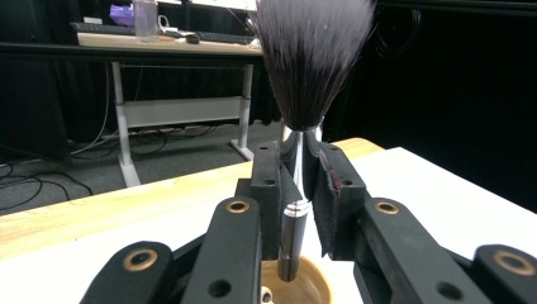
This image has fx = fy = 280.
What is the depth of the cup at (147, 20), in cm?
98.7
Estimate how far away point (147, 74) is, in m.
1.458
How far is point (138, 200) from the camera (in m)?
0.374
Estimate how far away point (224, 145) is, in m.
2.021
